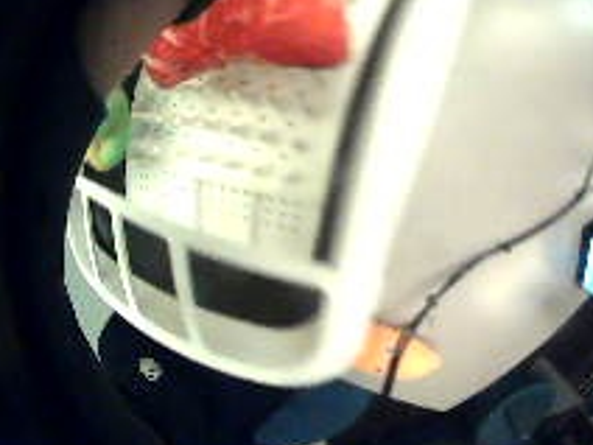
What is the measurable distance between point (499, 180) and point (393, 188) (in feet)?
0.610

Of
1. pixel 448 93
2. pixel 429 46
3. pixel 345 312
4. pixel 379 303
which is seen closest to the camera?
pixel 429 46

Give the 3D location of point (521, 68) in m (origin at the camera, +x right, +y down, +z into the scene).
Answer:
(0.221, -0.163, 0.095)

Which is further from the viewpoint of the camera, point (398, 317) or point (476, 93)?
point (398, 317)

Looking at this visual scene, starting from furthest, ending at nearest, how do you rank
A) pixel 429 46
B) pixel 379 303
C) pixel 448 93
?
pixel 379 303
pixel 448 93
pixel 429 46

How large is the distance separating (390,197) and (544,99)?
26.4cm

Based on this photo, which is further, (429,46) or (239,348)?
(239,348)

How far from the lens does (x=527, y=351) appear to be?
22.7 cm

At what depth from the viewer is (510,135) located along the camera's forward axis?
12.7 cm

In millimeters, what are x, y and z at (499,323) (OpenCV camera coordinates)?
(309, 182, 220)

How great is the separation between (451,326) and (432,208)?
19.4cm

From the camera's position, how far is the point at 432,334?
23.6 centimetres

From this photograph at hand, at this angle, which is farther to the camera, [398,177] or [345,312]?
[345,312]

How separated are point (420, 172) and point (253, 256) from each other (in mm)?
153

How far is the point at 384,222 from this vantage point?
7.5 centimetres

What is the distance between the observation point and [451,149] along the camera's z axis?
0.148 metres

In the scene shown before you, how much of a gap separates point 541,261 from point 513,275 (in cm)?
6.5

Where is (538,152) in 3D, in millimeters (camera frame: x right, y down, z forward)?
(260, -74, 121)

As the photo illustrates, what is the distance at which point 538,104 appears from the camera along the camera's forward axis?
0.103 metres

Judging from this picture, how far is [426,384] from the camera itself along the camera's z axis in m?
0.297

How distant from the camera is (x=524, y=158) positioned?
0.129 meters

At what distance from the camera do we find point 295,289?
130 millimetres

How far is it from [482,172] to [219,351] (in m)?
0.273
